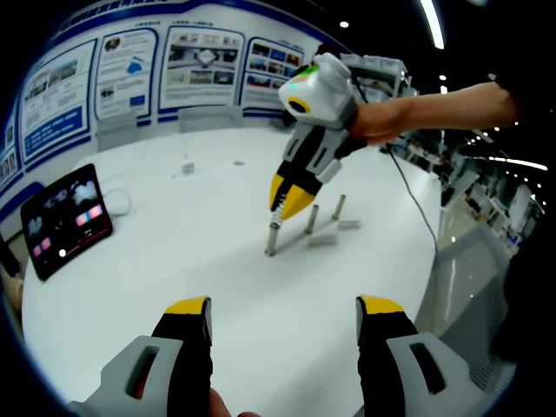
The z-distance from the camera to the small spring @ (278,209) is 9 in.
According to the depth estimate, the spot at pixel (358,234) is 14 in from the camera.
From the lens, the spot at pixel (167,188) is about 15 in away.
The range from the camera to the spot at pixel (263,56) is 68 in.
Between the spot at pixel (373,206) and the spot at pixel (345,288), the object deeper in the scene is the spot at pixel (373,206).
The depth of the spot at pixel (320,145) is 8 in.
